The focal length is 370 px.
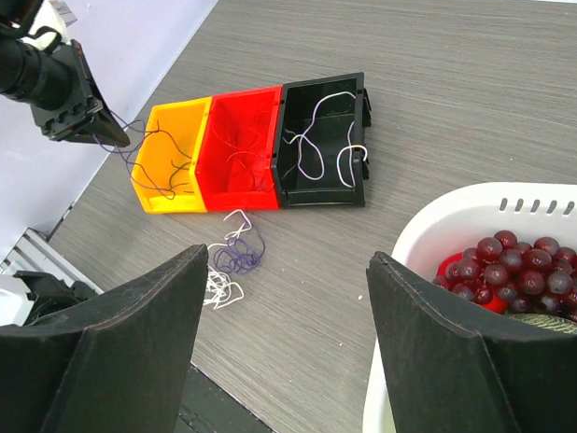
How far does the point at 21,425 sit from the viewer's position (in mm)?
55

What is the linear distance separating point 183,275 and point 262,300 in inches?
15.64

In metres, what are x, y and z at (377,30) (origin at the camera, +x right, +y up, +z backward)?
(0.152, 0.318, -0.617)

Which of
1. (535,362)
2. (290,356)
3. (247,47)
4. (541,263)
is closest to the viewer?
(535,362)

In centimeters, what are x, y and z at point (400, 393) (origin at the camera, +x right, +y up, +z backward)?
(3.3, -5.2, -10.6)

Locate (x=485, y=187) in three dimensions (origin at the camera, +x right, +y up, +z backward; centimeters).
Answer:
(17.0, 2.5, -31.1)

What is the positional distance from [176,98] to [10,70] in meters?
0.41

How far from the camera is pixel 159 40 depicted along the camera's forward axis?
801 millimetres

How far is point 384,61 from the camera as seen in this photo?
588 mm

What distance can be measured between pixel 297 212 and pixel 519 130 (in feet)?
1.03

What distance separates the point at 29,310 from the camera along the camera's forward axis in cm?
44.2

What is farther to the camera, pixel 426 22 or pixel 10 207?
pixel 10 207

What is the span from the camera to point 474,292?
331mm

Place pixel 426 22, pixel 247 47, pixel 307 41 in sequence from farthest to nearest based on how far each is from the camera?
1. pixel 247 47
2. pixel 307 41
3. pixel 426 22

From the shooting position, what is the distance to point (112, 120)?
458 mm

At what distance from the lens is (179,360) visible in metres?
0.12

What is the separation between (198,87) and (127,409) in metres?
0.72

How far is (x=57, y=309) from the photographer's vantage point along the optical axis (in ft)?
1.56

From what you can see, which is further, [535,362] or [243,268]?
[243,268]

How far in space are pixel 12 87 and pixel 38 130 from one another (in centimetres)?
39.1

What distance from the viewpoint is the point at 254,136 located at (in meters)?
0.61

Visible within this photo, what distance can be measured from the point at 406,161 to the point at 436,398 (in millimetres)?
463

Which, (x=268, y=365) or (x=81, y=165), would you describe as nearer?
(x=268, y=365)
